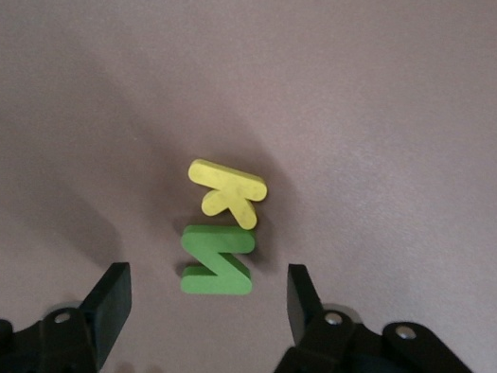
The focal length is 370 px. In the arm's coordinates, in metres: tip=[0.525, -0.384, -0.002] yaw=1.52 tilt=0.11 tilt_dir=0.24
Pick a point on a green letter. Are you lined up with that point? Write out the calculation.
Green letter: pixel (222, 275)
Where the gripper would land: (208, 292)
Error right in the picture ≈ 0.007 m
Error up in the picture ≈ 0.009 m
Picture right, in the arm's axes = (cos(yaw), sin(yaw)) = (cos(1.52), sin(1.52)) = (0.051, 0.999)
Picture up, in the arm's axes = (-sin(yaw), cos(yaw)) = (-0.999, 0.051)
Move = error right × picture right + error up × picture up = 0.007 × (0.051, 0.999) + 0.009 × (-0.999, 0.051) = (-0.009, 0.007) m
Target = tip + move = (0.525, -0.384) + (-0.009, 0.007) = (0.516, -0.377) m
Distance to move = √((-0.009)² + 0.007²) = 0.011 m
Lined up (within 0.02 m)? 0.011 < 0.02, so yes
